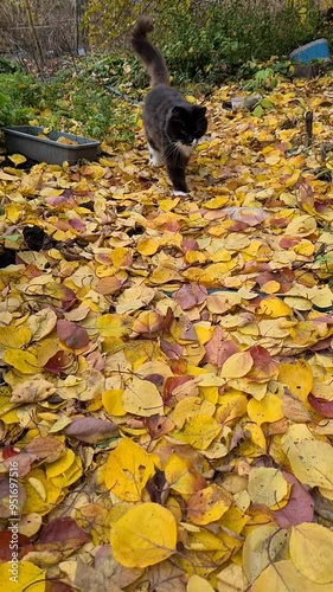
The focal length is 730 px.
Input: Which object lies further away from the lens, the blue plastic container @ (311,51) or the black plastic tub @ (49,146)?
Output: the blue plastic container
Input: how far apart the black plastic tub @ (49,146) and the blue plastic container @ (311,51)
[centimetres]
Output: 210.6 cm
